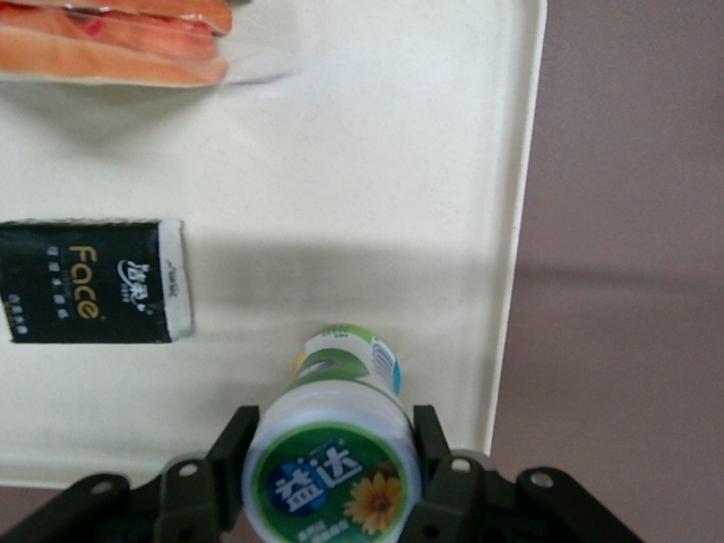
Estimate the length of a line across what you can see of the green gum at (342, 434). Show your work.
Actual size ≈ 4.7 cm
Edge pixels: (253, 434), (412, 434)
Size in the image = 412 - 253 = 159 px
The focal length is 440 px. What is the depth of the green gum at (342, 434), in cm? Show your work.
Distance = focal length * actual size / size in the image = 440 * 4.7 / 159 = 13.0 cm
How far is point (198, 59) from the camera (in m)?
0.17
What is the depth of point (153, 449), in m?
0.23
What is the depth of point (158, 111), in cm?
19.7
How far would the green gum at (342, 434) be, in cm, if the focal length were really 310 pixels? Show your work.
Distance = focal length * actual size / size in the image = 310 * 4.7 / 159 = 9.2 cm
